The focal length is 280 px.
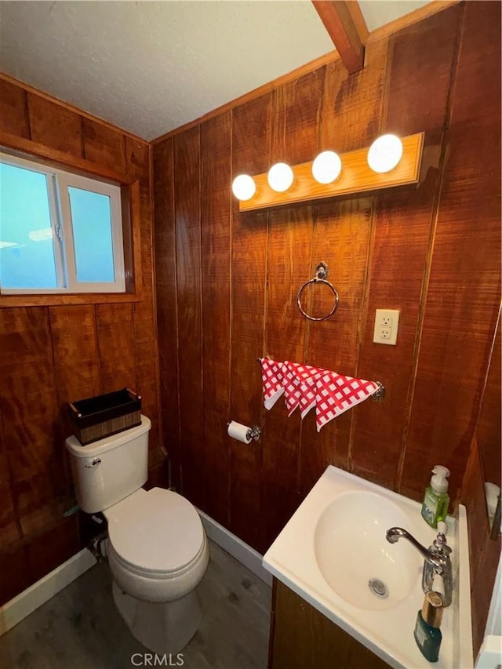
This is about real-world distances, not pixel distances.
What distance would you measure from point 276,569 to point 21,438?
1241mm

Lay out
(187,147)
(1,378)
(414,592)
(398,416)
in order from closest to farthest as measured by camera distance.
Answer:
(414,592), (398,416), (1,378), (187,147)

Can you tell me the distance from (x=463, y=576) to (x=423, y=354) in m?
0.59

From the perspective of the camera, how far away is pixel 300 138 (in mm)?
1079

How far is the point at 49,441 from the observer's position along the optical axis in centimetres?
137

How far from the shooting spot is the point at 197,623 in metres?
1.29

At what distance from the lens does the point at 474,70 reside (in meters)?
0.77

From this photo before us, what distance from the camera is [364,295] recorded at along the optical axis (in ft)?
3.31

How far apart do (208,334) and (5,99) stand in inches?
49.2

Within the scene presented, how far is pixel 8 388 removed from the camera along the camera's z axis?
122 centimetres

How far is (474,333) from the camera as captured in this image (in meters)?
0.84

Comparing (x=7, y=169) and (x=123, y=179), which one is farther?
(x=123, y=179)

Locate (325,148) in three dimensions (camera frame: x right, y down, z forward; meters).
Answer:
(0.27, -0.69, 1.03)

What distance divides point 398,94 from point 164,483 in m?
2.30

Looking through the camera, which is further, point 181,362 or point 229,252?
point 181,362

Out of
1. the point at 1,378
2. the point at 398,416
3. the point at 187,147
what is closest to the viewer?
the point at 398,416

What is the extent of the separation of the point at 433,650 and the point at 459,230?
102 centimetres

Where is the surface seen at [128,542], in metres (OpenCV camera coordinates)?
(-0.51, 0.86, 1.16)

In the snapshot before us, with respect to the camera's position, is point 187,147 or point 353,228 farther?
point 187,147

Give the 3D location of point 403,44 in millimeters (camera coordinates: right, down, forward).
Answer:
(466, -886, 854)

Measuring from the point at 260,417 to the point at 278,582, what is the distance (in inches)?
25.2

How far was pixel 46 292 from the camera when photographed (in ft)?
4.42

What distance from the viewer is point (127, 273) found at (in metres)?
1.64
